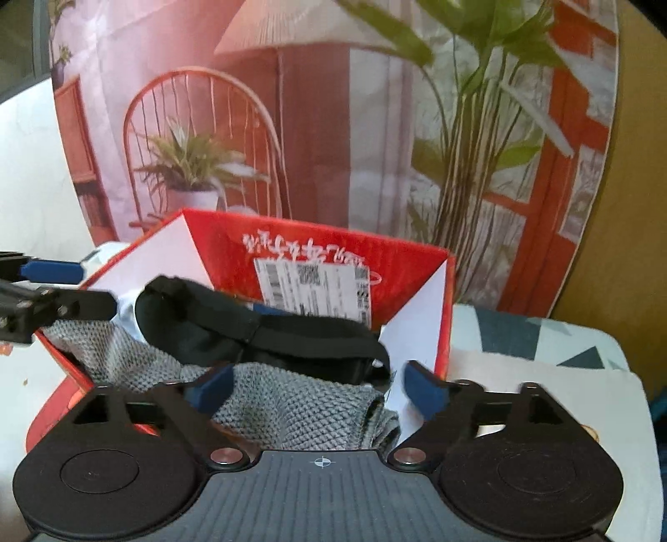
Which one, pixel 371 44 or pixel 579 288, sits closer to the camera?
pixel 371 44

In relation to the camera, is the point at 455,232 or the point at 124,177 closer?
the point at 455,232

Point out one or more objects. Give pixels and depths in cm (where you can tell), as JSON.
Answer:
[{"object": "grey knitted cloth", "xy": [284, 400]}, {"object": "strap", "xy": [250, 334], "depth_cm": 26.0}]

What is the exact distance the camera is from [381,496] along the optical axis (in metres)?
0.04

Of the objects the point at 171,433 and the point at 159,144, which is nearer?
the point at 171,433

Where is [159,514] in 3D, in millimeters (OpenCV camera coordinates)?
(-26, 36, 36)

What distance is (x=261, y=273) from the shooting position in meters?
0.34

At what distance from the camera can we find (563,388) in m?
0.27

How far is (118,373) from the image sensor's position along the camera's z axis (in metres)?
0.17

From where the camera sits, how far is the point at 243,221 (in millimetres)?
314

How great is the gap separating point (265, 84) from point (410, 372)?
18.20 inches

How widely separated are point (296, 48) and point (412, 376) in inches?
17.77

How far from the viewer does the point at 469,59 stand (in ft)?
0.93

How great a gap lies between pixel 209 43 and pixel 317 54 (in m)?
0.19

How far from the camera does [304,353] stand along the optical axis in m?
0.23

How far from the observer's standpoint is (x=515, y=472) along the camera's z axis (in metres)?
0.04

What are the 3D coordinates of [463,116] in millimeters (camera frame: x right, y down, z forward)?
(192, -232, 336)

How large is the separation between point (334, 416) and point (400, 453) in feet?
0.23
